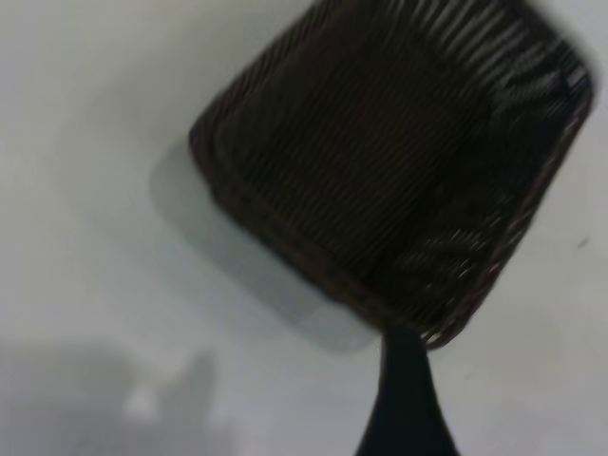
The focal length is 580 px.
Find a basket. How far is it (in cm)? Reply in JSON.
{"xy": [380, 161], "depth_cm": 45.5}
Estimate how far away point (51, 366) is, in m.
0.35
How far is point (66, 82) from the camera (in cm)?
39.3
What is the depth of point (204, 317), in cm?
38.8
